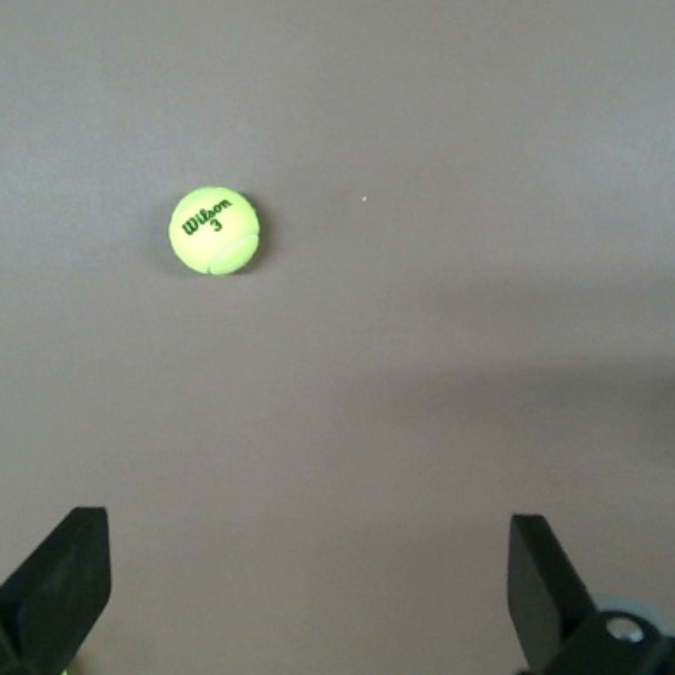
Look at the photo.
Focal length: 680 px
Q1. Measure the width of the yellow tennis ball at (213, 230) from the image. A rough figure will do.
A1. roughly 0.07 meters

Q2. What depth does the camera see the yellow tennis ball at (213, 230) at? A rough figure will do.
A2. Approximately 0.51 meters.

